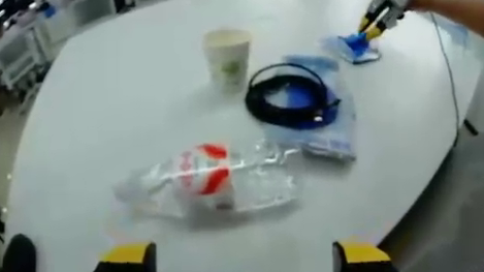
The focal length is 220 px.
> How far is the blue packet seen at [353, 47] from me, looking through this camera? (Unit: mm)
395 millimetres
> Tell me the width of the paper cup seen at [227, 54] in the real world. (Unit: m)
0.057 metres
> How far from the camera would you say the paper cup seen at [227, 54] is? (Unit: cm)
26.4 centimetres
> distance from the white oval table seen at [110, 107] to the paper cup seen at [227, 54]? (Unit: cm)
21.2 centimetres
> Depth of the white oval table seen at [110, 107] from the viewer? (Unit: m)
0.314 metres
